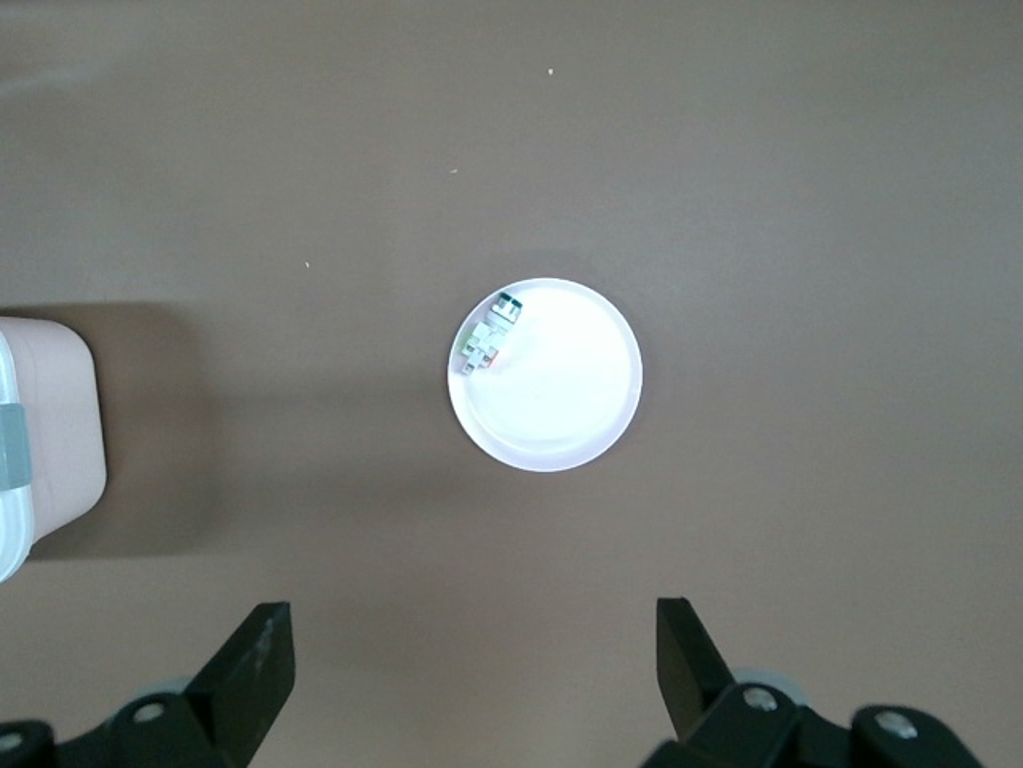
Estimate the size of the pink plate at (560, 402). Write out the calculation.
Actual span ≈ 18.6 cm
Opposite edges: (529, 471), (561, 280)
Span in pixels = √((561 − 529)² + (471 − 280)²) = 194 px
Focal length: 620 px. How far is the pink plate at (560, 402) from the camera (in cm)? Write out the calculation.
Distance from the camera = focal length × actual span ÷ span in pixels = 620 × 18.6 ÷ 194 = 59.4 cm
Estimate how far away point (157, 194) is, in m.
0.593
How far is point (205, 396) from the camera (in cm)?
61.3
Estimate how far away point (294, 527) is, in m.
0.625
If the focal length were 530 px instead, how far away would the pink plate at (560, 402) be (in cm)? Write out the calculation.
Distance from the camera = focal length × actual span ÷ span in pixels = 530 × 18.6 ÷ 194 = 50.8 cm
